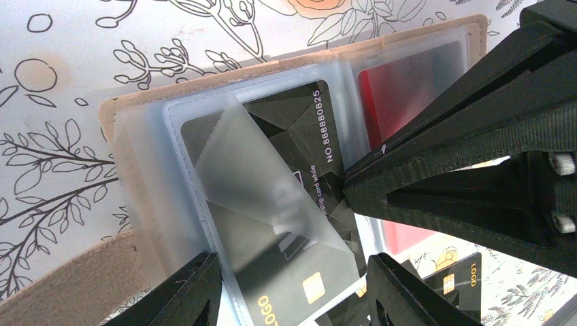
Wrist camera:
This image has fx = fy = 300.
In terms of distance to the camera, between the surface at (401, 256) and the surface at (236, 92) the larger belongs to the surface at (401, 256).
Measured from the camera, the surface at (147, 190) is 9.0 cm away.
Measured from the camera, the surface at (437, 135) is 8.6 cm away.
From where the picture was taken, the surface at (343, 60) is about 10.7 cm away.
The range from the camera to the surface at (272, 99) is 9.5 cm.
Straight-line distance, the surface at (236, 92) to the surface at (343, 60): 4.3 cm.
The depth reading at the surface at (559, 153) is 7.4 cm.
